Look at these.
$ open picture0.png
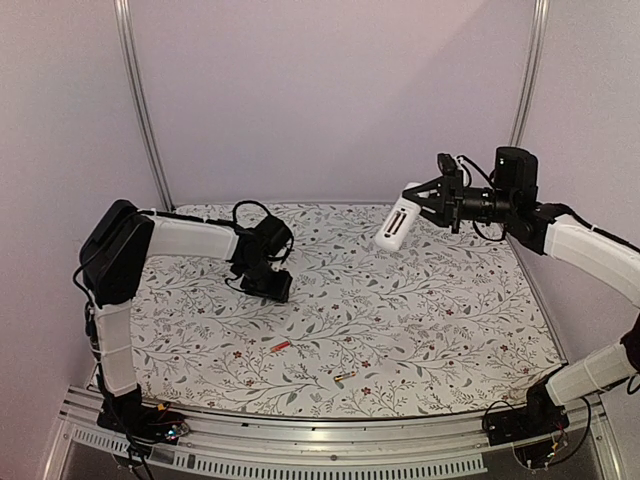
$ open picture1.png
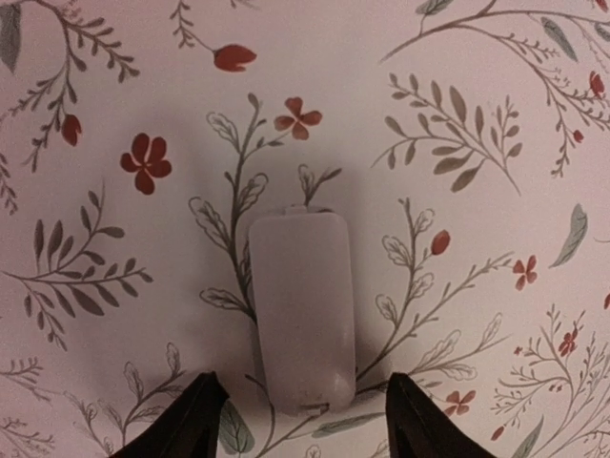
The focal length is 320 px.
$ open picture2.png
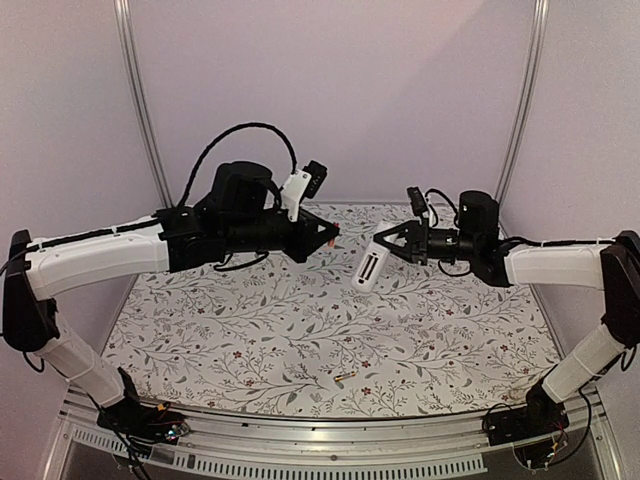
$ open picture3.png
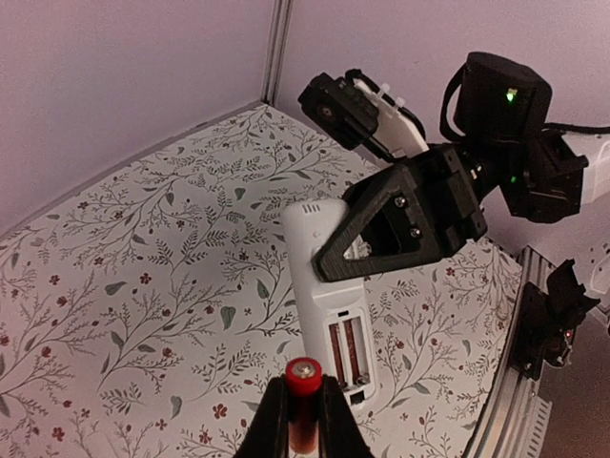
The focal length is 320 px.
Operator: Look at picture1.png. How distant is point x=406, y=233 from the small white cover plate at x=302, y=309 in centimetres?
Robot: 3.8
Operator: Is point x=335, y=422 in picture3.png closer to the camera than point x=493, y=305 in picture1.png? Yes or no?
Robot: yes
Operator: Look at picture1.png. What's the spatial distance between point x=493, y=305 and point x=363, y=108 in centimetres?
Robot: 7.8
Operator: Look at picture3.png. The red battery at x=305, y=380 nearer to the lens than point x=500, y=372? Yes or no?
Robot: yes
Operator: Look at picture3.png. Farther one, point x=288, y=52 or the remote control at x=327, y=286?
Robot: point x=288, y=52
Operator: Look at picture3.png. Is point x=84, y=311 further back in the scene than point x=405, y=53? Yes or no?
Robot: no
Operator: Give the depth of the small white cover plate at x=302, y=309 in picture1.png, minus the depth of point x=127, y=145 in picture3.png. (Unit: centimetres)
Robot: -46.0
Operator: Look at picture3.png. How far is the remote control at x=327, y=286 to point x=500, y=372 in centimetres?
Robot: 40.4
